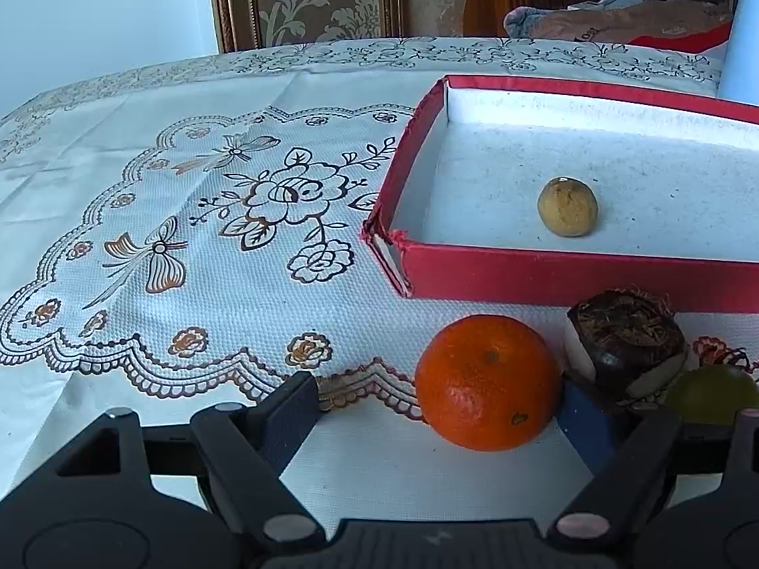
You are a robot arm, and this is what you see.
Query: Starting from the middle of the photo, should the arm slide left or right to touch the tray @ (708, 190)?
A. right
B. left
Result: A
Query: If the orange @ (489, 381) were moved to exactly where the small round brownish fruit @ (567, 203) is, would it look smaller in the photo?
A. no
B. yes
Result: B
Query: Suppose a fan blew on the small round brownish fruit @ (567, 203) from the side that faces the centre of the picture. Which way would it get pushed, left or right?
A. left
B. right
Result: B
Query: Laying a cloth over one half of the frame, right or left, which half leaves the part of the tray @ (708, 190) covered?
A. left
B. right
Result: B
